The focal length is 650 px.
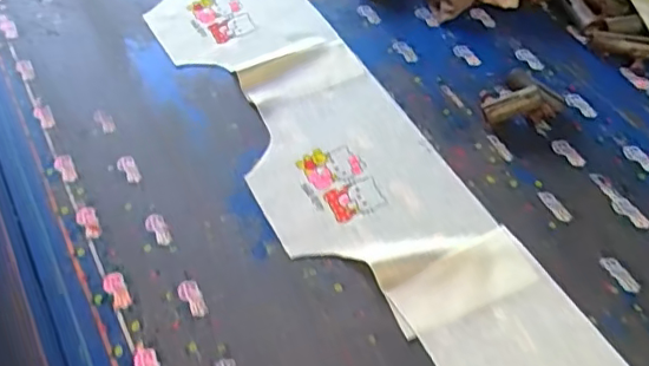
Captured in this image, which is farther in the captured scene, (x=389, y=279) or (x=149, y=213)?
(x=149, y=213)

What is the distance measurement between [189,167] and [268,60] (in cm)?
15.1

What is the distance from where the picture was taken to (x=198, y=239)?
0.556 metres

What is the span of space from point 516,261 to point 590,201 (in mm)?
94

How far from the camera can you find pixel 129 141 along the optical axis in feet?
2.034

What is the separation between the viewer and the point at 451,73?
0.664m

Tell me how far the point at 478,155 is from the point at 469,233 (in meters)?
0.089

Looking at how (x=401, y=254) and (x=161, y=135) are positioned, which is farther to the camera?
(x=161, y=135)

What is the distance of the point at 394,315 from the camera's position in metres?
0.500

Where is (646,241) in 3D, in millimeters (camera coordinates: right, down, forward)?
(265, 48, 540)

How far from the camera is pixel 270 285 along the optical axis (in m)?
0.516

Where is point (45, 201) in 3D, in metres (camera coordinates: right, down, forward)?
(-0.247, 0.016, 0.580)

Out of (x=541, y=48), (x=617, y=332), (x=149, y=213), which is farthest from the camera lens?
(x=541, y=48)

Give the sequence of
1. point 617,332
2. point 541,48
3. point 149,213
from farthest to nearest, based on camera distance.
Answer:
point 541,48 → point 149,213 → point 617,332

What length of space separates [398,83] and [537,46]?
0.158 meters

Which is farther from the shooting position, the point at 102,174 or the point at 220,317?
the point at 102,174

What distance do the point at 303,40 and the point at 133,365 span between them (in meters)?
0.372

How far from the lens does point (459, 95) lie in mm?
644

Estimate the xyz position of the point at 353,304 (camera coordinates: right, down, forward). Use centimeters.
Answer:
(2.3, 9.4, 51.0)

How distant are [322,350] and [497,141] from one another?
10.28 inches

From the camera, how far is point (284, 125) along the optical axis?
2.035ft

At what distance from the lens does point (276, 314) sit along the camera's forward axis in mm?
502

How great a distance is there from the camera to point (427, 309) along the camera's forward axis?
50.0cm
